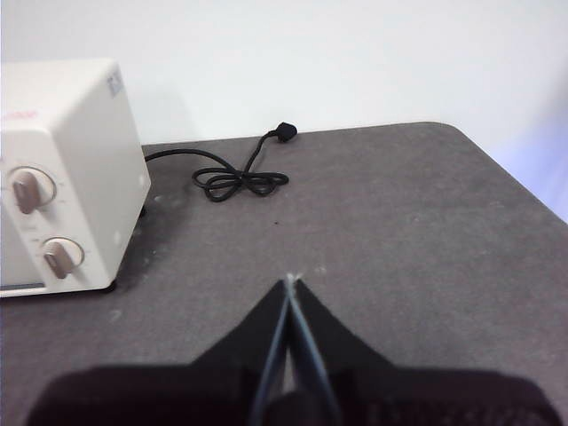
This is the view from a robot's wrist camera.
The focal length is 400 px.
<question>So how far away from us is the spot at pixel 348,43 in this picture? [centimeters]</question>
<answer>70.5</answer>
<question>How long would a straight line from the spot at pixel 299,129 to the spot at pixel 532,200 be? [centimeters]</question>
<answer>42.1</answer>
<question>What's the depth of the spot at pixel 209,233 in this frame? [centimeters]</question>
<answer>53.0</answer>
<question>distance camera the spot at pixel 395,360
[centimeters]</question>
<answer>36.7</answer>
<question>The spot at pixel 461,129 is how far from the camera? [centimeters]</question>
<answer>83.0</answer>
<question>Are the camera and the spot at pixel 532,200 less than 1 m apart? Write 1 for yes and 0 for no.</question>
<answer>1</answer>
